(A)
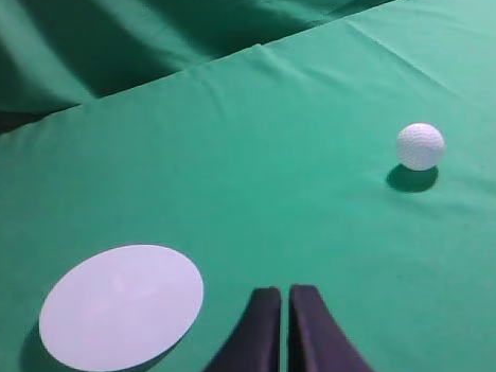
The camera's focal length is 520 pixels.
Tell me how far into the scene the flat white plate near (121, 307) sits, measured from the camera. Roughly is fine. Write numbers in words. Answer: Three hundred ninety millimetres.
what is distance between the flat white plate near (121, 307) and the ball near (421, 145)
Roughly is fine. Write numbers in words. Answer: Two hundred sixty-six millimetres.
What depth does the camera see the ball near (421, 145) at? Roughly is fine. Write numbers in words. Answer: Four hundred nineteen millimetres.
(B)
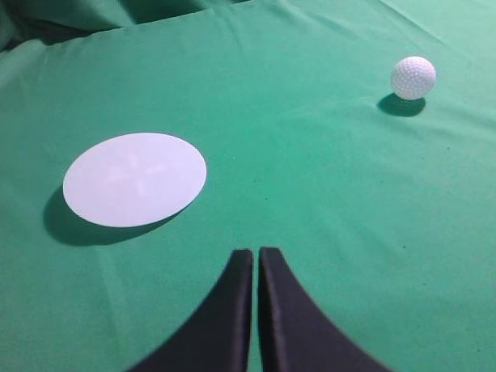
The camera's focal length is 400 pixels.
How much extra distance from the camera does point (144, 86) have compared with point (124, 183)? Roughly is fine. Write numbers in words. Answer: One hundred forty-two millimetres.
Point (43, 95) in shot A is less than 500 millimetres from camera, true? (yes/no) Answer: No.
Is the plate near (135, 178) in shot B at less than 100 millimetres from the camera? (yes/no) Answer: No.
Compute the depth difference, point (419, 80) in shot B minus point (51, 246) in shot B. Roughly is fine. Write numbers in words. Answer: Fifty-six millimetres.
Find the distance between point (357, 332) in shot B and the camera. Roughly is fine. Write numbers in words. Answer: Two hundred twenty-seven millimetres.
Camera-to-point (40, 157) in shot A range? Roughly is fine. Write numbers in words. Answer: Six hundred twenty-four millimetres.
